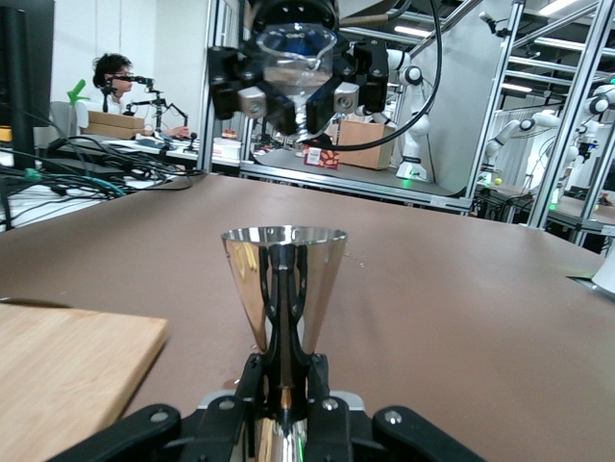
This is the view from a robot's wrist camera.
> Between the spot at (x=592, y=196) and the spot at (x=194, y=381), which is further from where the shot was taken? Answer in a sentence.
When the spot at (x=194, y=381) and the spot at (x=592, y=196) are compared by camera distance, the farther is the spot at (x=592, y=196).
> Please tell me the depth of the spot at (x=521, y=423) as seen from the camera. Answer in a sentence.
The spot at (x=521, y=423) lies at roughly 11.5 inches from the camera.
> In three-dimensional space, how far apart are the spot at (x=41, y=34) and the spot at (x=521, y=423)? Answer in a sentence.
The segment joining the spot at (x=41, y=34) and the spot at (x=521, y=423) has a length of 46.3 inches.
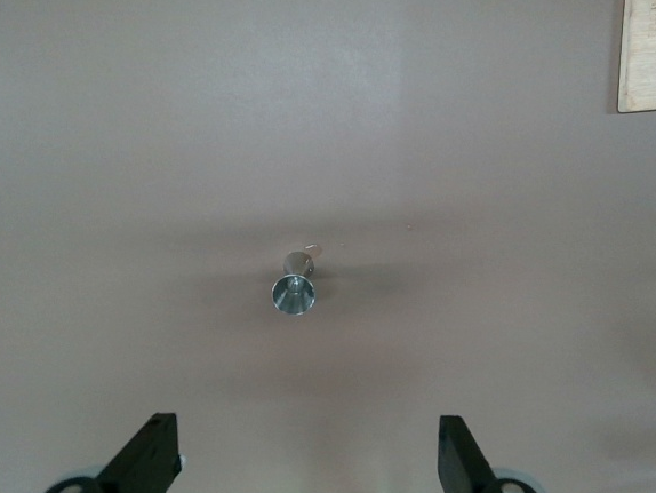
> Please tell me the depth of the spot at (x=216, y=236) as seen from the camera. Answer in a sentence.
The spot at (x=216, y=236) lies at roughly 23.2 inches from the camera.
> In three-dimensional space, how far apart are the spot at (x=216, y=236) and the spot at (x=158, y=381)? Answer in a sentence.
The segment joining the spot at (x=216, y=236) and the spot at (x=158, y=381) has a length of 9.4 inches.
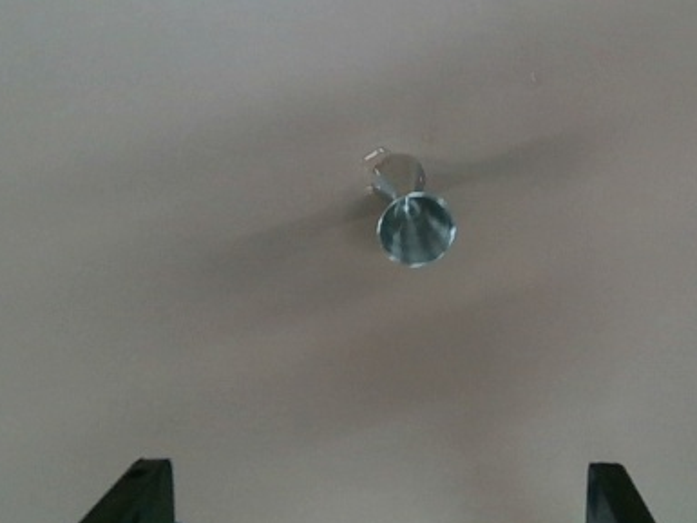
> Please tell me the depth of the spot at (x=93, y=176) as seen from the camera. Answer in a sentence.
The spot at (x=93, y=176) lies at roughly 20.6 inches from the camera.
> In three-dimensional space, how far apart are the spot at (x=93, y=176) and the spot at (x=482, y=127)? Answer in a sentence.
The segment joining the spot at (x=93, y=176) and the spot at (x=482, y=127) has a length of 11.3 inches.
